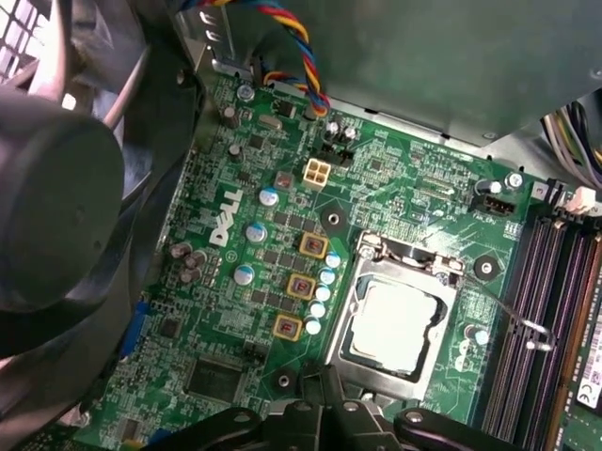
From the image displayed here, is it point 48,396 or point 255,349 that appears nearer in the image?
point 48,396

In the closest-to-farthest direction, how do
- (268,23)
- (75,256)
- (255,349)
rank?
(75,256), (268,23), (255,349)

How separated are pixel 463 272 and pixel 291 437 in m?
0.117

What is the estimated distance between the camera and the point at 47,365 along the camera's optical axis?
90 millimetres

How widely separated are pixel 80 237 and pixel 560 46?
0.136 m

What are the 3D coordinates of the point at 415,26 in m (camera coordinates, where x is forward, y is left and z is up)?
(0.118, -0.036, 0.065)

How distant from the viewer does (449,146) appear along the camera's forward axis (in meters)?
0.186

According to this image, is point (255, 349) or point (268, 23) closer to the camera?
point (268, 23)

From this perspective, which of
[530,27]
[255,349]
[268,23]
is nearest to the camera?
[530,27]

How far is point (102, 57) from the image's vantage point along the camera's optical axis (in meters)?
0.094

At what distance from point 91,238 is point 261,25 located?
107 millimetres

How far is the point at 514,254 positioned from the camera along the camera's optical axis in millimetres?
176

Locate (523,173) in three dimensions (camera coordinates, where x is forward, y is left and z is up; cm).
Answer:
(17.9, -10.8, 2.8)

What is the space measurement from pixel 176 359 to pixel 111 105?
10.9 cm

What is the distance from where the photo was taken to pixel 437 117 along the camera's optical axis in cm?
17.3

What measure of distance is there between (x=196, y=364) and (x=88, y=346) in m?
0.071

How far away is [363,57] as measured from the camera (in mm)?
143

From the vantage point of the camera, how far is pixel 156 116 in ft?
0.342

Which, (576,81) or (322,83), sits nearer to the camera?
(576,81)

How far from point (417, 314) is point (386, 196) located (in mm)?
55

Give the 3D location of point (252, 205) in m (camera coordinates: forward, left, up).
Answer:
(0.170, 0.022, 0.011)

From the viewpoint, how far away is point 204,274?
6.54 inches

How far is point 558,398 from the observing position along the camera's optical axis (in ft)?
0.543
